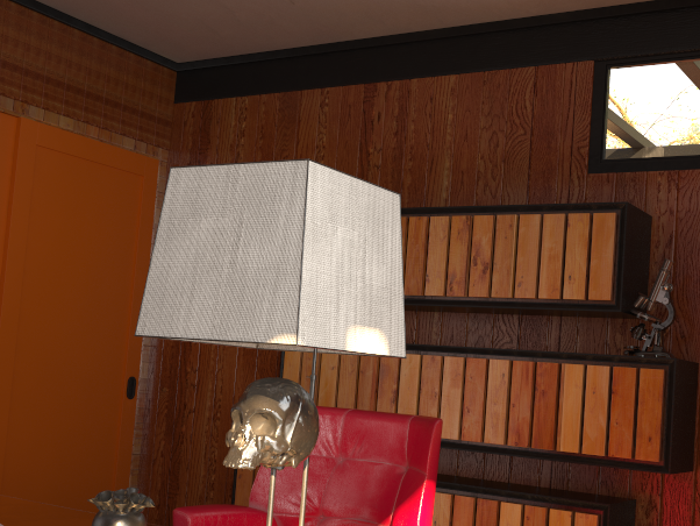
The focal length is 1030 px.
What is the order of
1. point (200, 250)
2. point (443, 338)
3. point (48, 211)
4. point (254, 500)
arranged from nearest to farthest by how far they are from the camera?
point (200, 250) → point (254, 500) → point (443, 338) → point (48, 211)

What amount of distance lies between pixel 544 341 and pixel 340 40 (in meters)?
1.70

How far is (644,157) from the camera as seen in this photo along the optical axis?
395 centimetres

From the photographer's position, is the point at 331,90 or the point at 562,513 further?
the point at 331,90

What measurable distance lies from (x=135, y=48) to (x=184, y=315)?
3.72 metres

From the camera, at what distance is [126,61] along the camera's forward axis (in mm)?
5017

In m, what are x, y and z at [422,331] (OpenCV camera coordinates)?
(0.31, 0.29, 4.35)

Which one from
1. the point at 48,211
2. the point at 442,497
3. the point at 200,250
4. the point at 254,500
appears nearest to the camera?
the point at 200,250

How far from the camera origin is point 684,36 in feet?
12.8

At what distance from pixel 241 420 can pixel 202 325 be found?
0.19 meters

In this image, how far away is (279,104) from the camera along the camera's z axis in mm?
4928

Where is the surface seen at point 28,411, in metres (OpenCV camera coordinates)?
(-1.42, 0.66, 4.55)

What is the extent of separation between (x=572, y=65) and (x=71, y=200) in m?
2.31

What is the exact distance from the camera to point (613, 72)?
408 cm

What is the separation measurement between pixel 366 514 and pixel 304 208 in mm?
1836

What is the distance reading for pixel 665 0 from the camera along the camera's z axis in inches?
156

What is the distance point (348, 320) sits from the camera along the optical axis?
1.57 metres

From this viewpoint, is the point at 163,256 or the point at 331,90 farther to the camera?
the point at 331,90

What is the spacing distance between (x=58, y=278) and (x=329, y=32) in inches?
65.1

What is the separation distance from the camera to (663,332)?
3.61 m

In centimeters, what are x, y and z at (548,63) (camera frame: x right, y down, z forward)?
(80, -81, 420)

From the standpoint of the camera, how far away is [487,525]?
3.73 m
